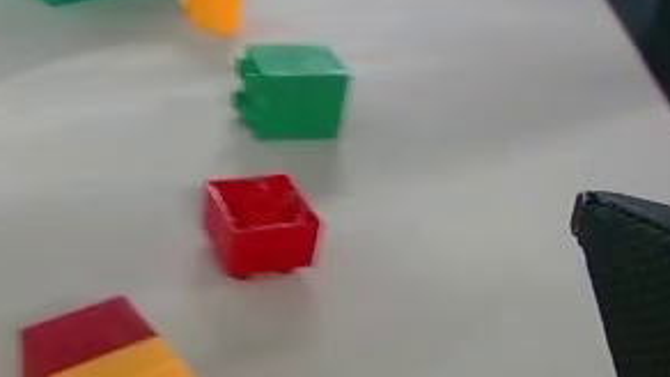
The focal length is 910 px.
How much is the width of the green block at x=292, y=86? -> ~0.044m
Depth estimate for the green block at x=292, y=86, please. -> ~0.353m
